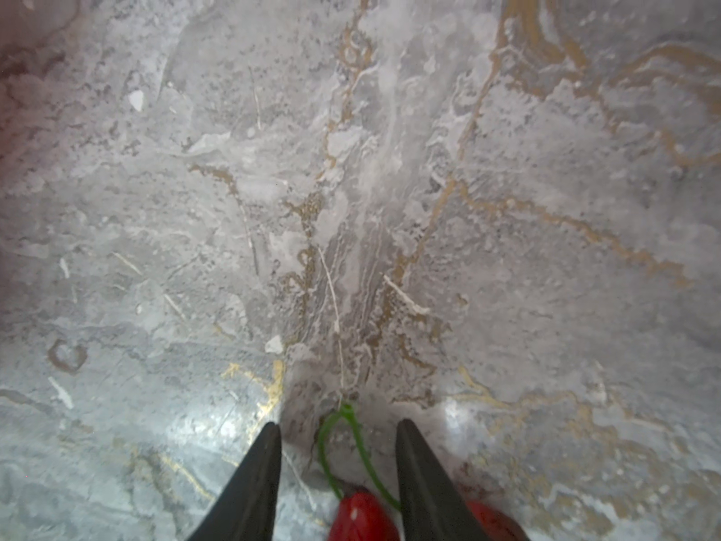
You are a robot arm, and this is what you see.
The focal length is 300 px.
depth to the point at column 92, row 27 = 3.5 inches
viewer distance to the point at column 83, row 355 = 3.9 inches
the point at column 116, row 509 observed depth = 4.1 inches
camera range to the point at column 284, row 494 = 4.1 inches
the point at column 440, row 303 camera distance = 3.8 inches
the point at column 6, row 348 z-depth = 3.9 inches
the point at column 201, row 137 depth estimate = 3.6 inches
